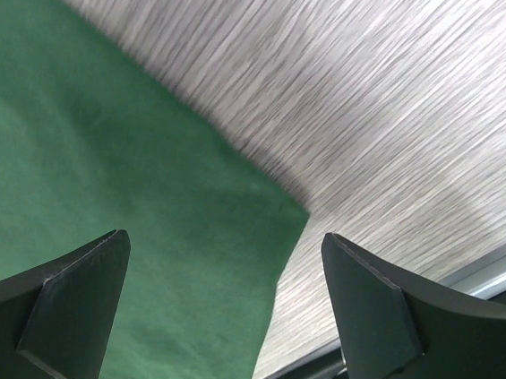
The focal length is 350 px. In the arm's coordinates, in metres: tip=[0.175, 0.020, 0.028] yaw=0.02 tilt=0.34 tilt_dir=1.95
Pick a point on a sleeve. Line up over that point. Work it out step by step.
Sleeve: pixel (75, 163)
Spot straight below the gripper: (229, 213)
Error right in the picture ≈ -0.071 m
Error up in the picture ≈ 0.023 m
Picture right, in the arm's axes = (cos(yaw), sin(yaw)) = (cos(0.02), sin(0.02)) = (1.000, 0.020)
Picture up, in the arm's axes = (-sin(yaw), cos(yaw)) = (-0.020, 1.000)
Move = error right · picture right + error up · picture up = -0.071 · (1.000, 0.020) + 0.023 · (-0.020, 1.000) = (-0.071, 0.022) m
New position = tip + move = (0.175, 0.020) + (-0.071, 0.022) = (0.104, 0.042) m
Length of the move = √((-0.071)² + 0.022²) = 0.074 m
Lined up before the move (within 0.02 m)? 0.074 ≥ 0.02, so no
